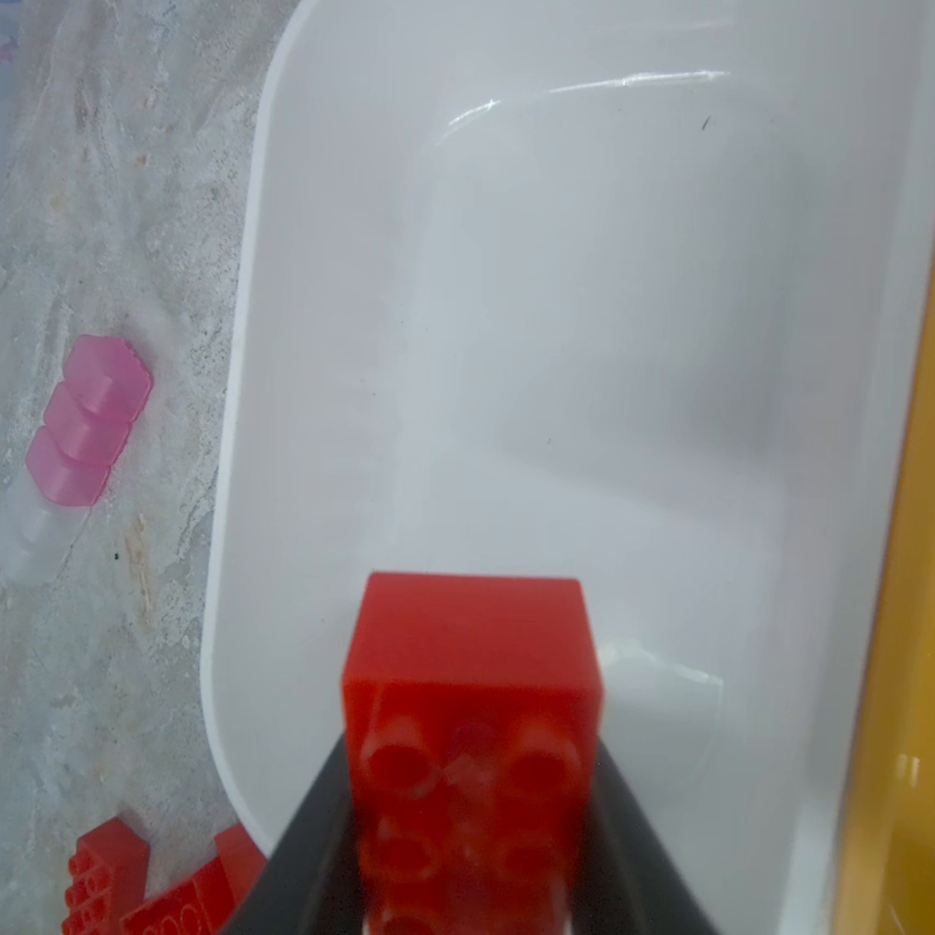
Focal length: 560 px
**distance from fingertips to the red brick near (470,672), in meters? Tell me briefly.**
The red brick near (470,672) is 0.037 m away.

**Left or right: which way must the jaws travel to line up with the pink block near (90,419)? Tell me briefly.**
I'm going with left.

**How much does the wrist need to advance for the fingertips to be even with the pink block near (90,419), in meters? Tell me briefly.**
I'd say 0.199 m.

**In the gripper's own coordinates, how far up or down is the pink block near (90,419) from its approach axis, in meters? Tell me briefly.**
It's 0.032 m down in the gripper's frame.

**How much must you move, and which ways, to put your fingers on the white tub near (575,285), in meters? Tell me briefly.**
Should be 0.037 m right, 0.048 m up and 0.121 m forward.

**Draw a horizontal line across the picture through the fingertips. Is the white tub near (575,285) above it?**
Yes.

